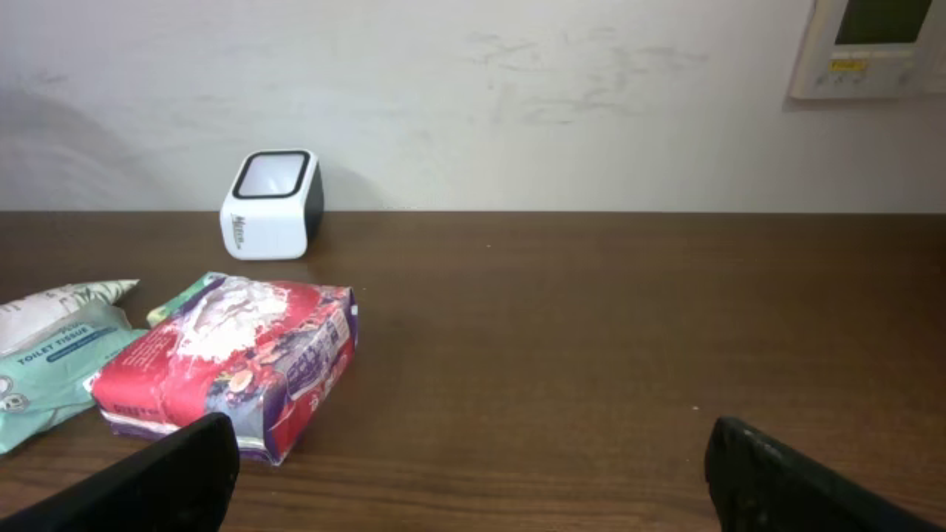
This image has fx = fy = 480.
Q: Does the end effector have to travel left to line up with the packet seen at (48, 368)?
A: yes
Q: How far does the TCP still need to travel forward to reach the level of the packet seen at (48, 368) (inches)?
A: 7.2 in
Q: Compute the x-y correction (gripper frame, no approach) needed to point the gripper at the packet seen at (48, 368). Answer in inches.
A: 11.0 in to the left, then 4.8 in down
